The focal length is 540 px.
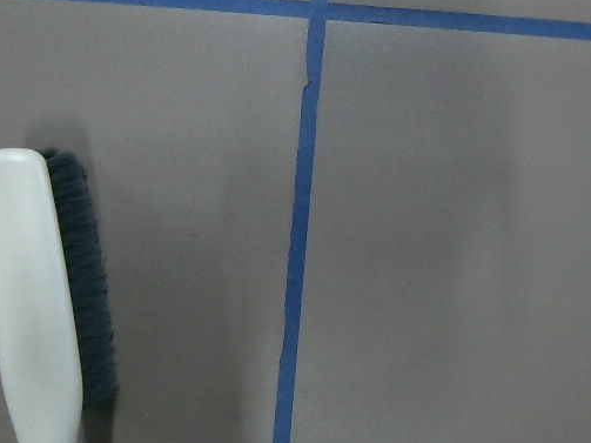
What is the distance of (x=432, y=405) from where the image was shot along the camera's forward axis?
318 millimetres

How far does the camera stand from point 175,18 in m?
0.325

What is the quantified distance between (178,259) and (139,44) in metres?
0.129

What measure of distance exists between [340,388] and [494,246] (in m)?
0.124

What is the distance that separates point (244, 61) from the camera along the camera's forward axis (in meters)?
0.323

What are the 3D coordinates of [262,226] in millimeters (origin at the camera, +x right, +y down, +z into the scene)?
(-19, 3, 324)

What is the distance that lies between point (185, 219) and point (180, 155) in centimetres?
3.8

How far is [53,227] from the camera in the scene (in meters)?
0.304

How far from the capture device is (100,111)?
328 mm

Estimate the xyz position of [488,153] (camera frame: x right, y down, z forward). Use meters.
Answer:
(0.114, -0.040, 0.316)

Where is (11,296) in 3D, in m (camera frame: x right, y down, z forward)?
(-0.154, 0.041, 0.301)

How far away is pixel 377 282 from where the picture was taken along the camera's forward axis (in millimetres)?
320

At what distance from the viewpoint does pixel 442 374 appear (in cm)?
31.8

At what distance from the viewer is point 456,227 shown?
1.042 ft

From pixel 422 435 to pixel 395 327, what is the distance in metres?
0.067

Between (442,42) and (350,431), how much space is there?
237 mm

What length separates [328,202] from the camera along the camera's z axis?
322 millimetres

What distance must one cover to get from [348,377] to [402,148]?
14.0cm
